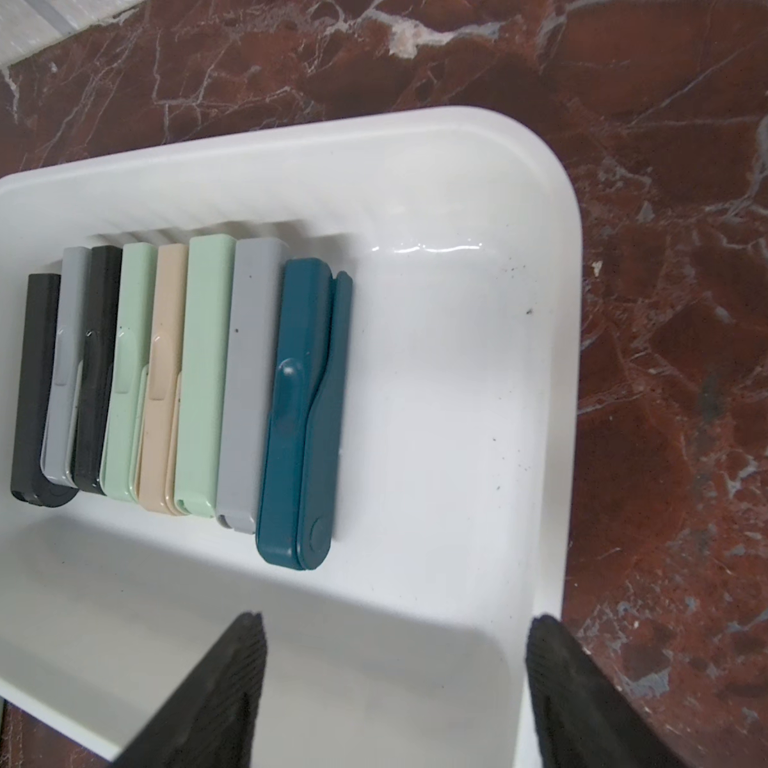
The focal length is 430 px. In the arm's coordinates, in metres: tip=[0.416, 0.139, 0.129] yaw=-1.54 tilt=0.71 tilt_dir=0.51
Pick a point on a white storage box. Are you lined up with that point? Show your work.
White storage box: pixel (74, 603)
Going straight down, the gripper lands at: (484, 540)
Error right in the picture ≈ -0.254 m
Error up in the picture ≈ -0.050 m
Picture right, in the arm's axes = (cos(yaw), sin(yaw)) = (cos(-1.54), sin(-1.54)) = (0.031, -1.000)
Picture up, in the arm's axes = (-sin(yaw), cos(yaw)) = (1.000, 0.031)
Move = error right × picture right + error up × picture up = -0.254 × (0.031, -1.000) + (-0.050) × (1.000, 0.031) = (-0.058, 0.252) m
Goal = tip + move = (0.416, 0.139) + (-0.058, 0.252) = (0.358, 0.391) m
Length of the move = √((-0.058)² + 0.252²) = 0.259 m
Lined up (within 0.02 m)? 0.259 ≥ 0.02, so no
